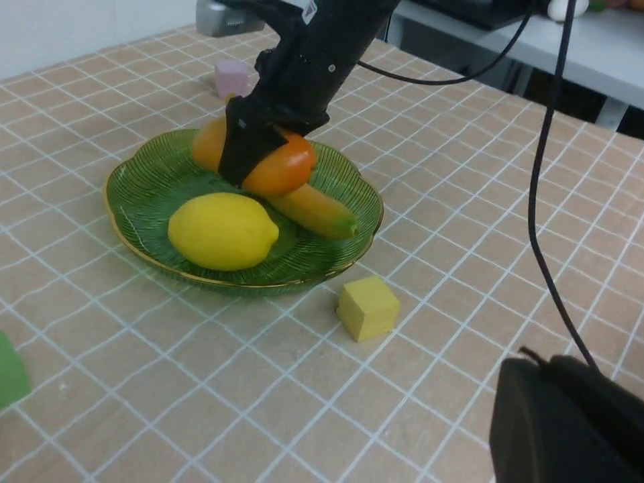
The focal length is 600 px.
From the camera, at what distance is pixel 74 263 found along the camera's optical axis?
50.3 centimetres

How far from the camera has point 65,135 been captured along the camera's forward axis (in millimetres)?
650

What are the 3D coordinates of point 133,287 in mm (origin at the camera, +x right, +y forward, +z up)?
(-154, 493, -38)

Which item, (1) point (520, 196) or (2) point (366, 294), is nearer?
(2) point (366, 294)

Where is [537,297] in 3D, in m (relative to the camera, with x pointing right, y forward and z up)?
(0.194, 0.556, -0.051)

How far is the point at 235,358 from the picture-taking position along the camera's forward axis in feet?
1.48

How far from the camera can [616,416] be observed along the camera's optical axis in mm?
95

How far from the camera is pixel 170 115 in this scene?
2.356 ft

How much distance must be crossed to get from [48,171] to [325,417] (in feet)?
1.24

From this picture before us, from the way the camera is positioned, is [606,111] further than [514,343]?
Yes

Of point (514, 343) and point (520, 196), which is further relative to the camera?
point (520, 196)

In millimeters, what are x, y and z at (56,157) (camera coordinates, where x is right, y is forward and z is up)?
(-272, 617, 86)

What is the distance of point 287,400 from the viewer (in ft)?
1.41

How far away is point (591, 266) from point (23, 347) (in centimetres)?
51.0

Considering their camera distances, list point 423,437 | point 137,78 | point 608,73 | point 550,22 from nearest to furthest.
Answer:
point 423,437, point 137,78, point 608,73, point 550,22

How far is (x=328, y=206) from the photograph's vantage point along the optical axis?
529 mm

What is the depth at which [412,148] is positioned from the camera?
0.74 metres

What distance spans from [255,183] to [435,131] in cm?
33.2

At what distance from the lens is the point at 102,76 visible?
0.77m

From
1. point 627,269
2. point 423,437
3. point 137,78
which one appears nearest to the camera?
point 423,437

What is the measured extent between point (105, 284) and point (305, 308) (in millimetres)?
165

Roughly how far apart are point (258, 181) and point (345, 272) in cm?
11.2

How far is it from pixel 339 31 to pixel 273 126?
0.09m
